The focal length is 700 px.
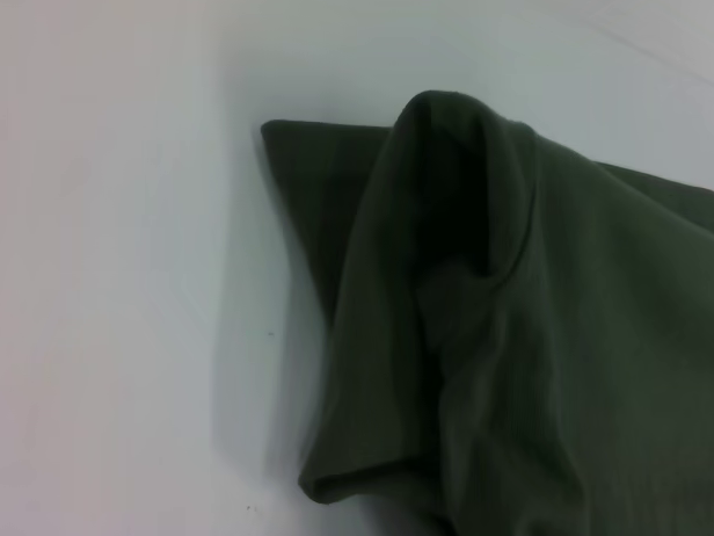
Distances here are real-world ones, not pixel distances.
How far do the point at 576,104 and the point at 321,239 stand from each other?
0.547 feet

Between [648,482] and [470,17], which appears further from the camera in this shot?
[470,17]

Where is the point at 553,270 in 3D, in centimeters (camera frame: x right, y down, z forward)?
(5.6, 0.1, 20.4)

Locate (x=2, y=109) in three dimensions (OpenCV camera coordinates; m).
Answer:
(-0.088, -0.039, 0.177)

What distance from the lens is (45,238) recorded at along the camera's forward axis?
0.560ft

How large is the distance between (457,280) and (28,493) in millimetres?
112

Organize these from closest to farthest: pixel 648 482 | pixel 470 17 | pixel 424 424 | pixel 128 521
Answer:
pixel 128 521 → pixel 424 424 → pixel 648 482 → pixel 470 17

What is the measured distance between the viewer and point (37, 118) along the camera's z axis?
7.12 inches

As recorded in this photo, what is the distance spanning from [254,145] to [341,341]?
6.8 cm

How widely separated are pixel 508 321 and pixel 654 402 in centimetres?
8.2

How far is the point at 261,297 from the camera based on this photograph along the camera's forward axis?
0.646 ft

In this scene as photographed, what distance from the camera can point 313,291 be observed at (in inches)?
8.15

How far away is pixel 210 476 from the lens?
0.171 m

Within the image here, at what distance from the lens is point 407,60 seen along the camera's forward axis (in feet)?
0.878

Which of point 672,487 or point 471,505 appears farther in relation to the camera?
point 672,487

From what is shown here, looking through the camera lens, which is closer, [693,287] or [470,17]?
[693,287]

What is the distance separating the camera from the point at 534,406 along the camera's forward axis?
0.601 ft

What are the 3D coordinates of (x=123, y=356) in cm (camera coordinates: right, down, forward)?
(-5.6, 2.1, 17.0)

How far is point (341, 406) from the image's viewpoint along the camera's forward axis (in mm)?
182

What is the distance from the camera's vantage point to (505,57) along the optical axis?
0.993 feet

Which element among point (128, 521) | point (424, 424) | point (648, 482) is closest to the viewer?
point (128, 521)

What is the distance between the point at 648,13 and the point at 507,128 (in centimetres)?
24.7
